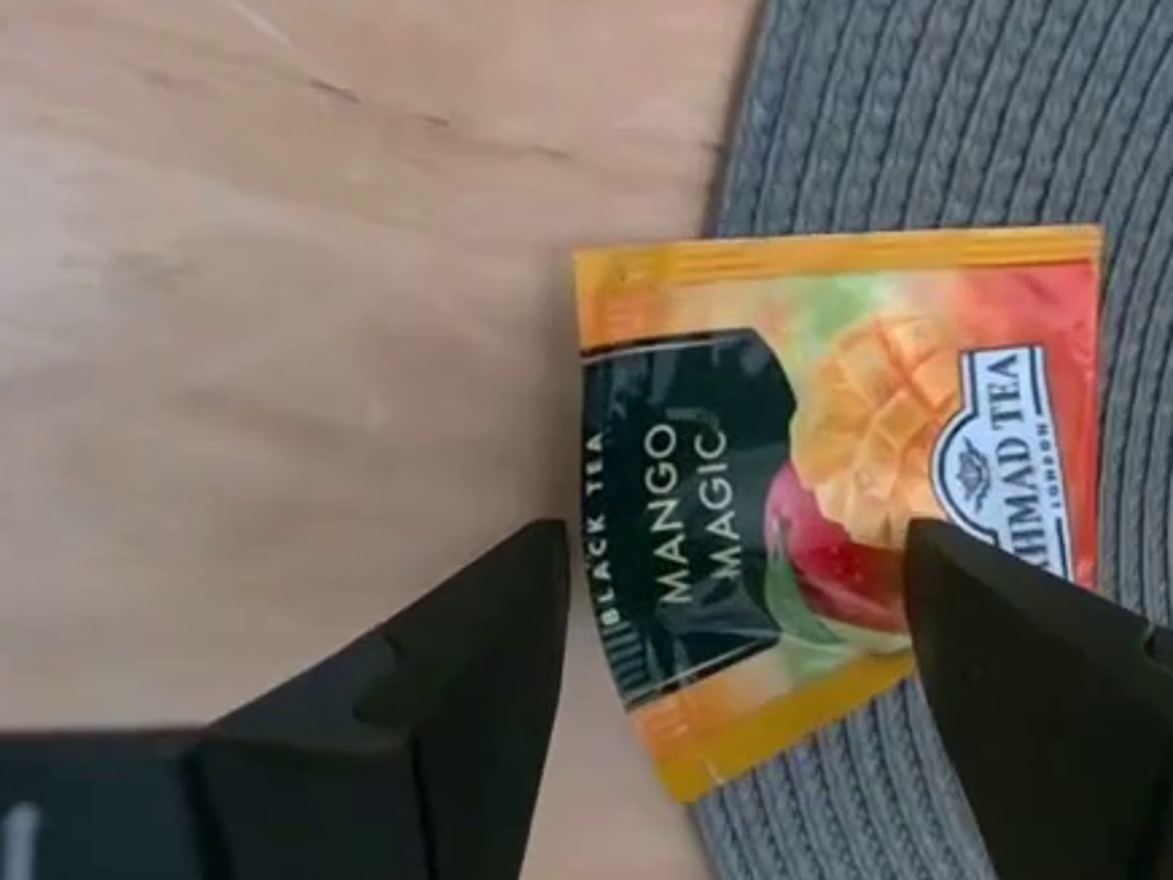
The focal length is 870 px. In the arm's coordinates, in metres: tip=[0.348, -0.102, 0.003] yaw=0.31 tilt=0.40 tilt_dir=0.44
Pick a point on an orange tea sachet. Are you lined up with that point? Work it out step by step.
Orange tea sachet: at (843, 378)
Spot straight below the gripper: (741, 563)
Error right in the image ~ 0.012 m
Error up in the image ~ 0.024 m
Image right, in the arm's axes = (cos(yaw), sin(yaw)) = (cos(0.31), sin(0.31)) = (0.952, 0.305)
Image up, in the arm's axes = (-sin(yaw), cos(yaw)) = (-0.305, 0.952)
Move = error right * image right + error up * image up = 0.012 * (0.952, 0.305) + 0.024 * (-0.305, 0.952) = (0.004, 0.027) m
Target = tip + move = (0.348, -0.102) + (0.004, 0.027) = (0.352, -0.075) m
Length of the move = sqrt(0.004**2 + 0.027**2) = 0.027 m
Lined up (within 0.02 m)? 0.027 >= 0.02, so no
